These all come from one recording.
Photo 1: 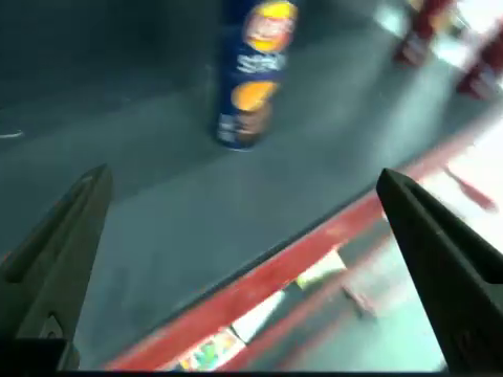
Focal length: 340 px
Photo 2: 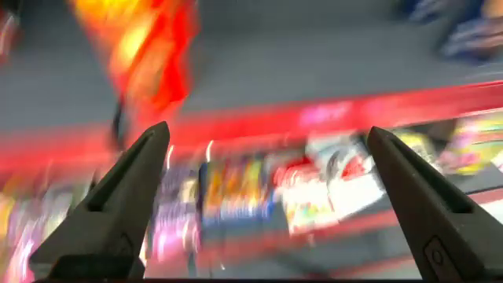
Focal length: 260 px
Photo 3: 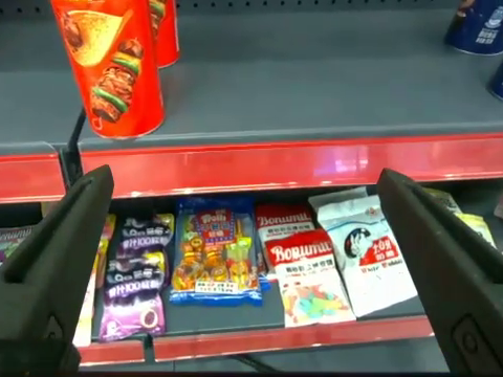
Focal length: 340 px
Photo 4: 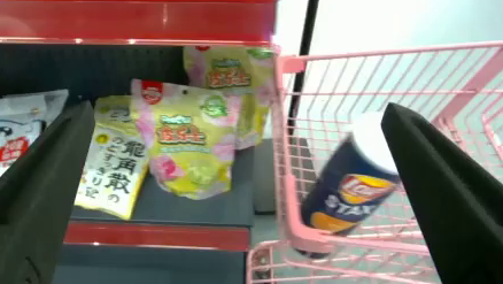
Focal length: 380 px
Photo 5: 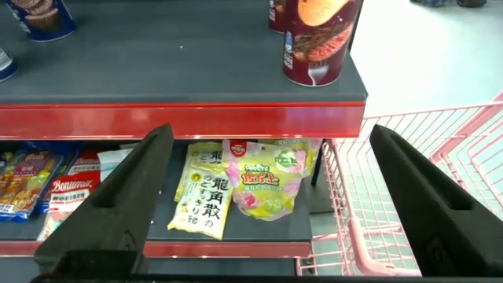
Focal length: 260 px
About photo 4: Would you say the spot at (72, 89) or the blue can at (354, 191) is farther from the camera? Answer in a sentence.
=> The spot at (72, 89) is further.
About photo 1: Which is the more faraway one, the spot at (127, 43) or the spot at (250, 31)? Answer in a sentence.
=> I'd go with the spot at (127, 43).
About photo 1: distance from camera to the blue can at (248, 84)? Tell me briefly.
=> 14.7 in.
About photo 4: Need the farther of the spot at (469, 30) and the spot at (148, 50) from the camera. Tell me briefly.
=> The spot at (469, 30), by depth.
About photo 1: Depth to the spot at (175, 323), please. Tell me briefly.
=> Around 11.3 in.
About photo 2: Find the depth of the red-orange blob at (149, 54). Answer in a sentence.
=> The red-orange blob at (149, 54) sits about 8.5 in away.
